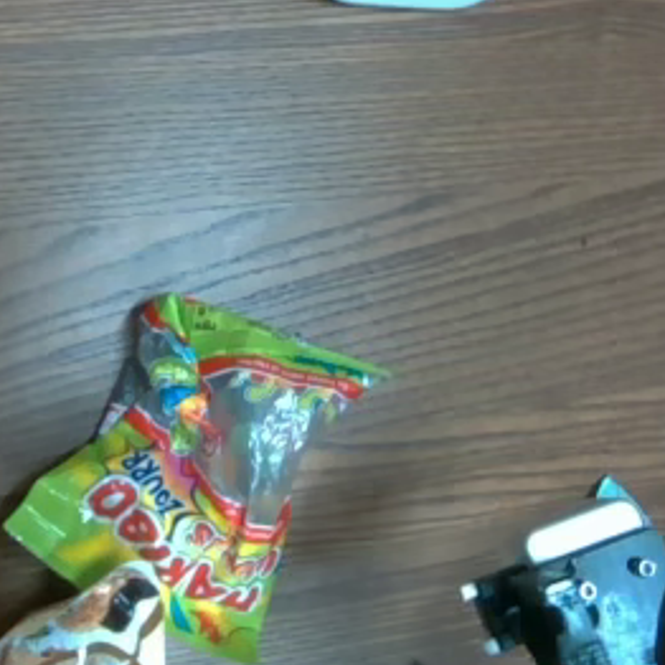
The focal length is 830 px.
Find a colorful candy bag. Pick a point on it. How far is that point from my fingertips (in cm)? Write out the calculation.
Where the fingertips would meet: at (207, 596), depth ≈ 9.5 cm
Colorful candy bag: at (168, 493), depth ≈ 36.8 cm
Forward = object depth - fingertip depth = 36.8 - 9.5 = 27.3 cm
Right of the fingertips ≈ -2.0 cm
Down from the fingertips ≈ 5.0 cm
Straight-line distance = √(forward² + right² + down²) = √(27.3² + (-2.0)² + 5.0²) = 27.8 cm
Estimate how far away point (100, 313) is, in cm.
40.5
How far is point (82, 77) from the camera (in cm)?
40.8
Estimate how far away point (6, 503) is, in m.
0.392
